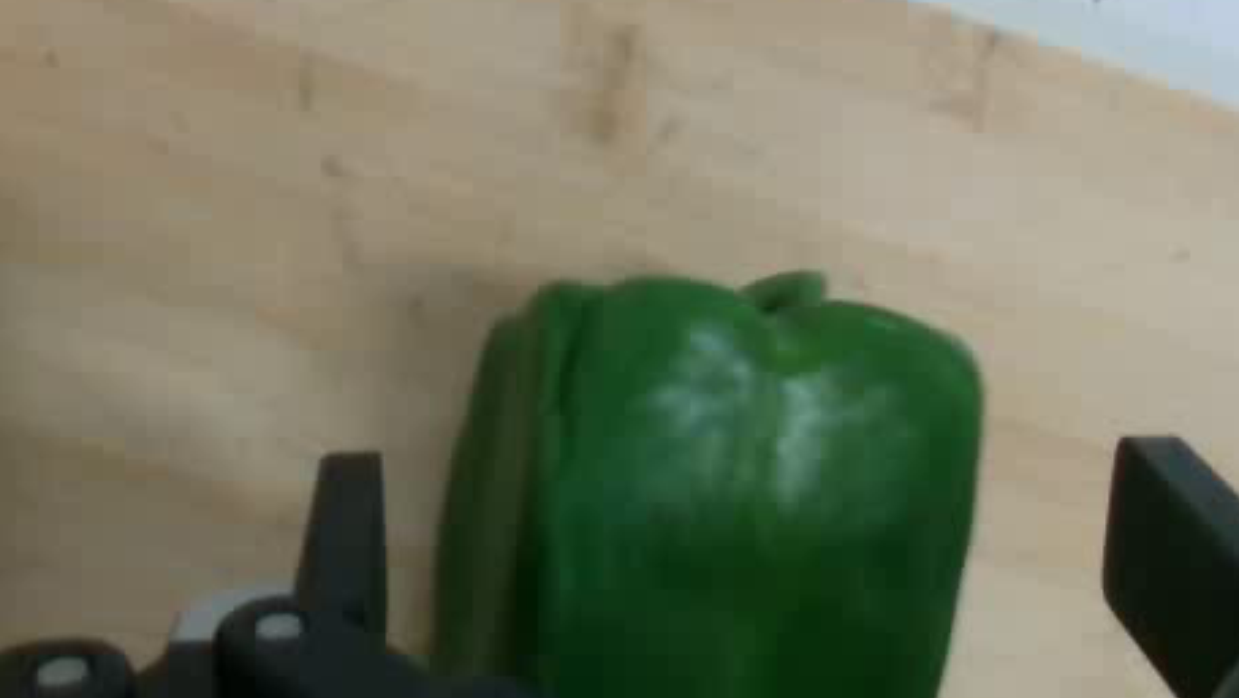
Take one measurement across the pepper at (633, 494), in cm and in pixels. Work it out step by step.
True span ~ 7.4 cm
Opposite edges: (452, 460), (967, 559)
Span in the image = sqrt((967 - 452)**2 + (559 - 460)**2) = 524 px
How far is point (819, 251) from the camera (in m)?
0.272
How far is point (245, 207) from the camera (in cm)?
25.6
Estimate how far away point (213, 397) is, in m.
0.248
